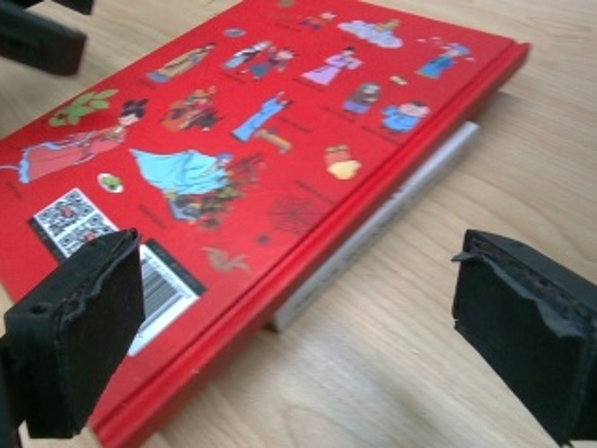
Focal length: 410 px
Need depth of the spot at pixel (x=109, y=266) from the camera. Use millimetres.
75 millimeters.
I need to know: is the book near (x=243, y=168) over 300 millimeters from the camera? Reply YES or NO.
NO.
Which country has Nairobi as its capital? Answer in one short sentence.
Nairobi is the capital of Kenya.
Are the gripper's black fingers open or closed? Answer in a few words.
They are open.
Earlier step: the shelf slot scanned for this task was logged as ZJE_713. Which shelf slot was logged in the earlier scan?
The logged shelf slot was ZJE_713.
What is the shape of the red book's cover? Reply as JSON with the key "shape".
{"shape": "rectangle"}
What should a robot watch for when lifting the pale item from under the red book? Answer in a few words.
The red book resting on it
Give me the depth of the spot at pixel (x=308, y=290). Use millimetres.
151 millimeters.
